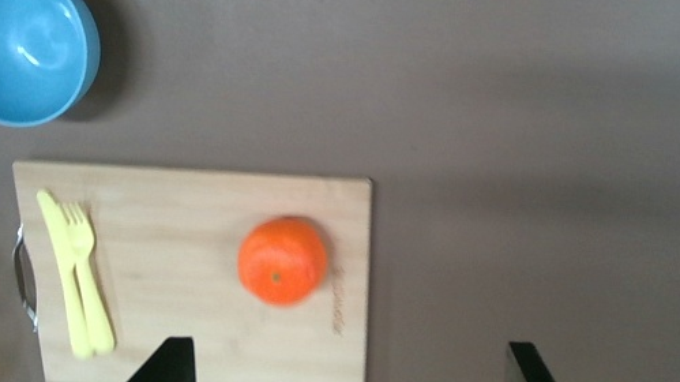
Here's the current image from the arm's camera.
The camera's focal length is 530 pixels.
Measured across, the orange at [281, 254] comes to 0.07 m.
